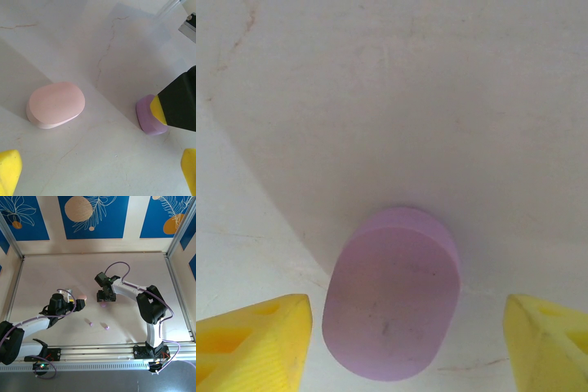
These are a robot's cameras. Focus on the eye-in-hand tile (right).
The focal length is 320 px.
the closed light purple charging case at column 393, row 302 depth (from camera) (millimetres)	95
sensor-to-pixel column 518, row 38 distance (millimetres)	95
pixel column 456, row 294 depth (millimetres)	95
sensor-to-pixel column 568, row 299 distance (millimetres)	117
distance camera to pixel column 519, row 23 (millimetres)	94
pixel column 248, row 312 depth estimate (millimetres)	80
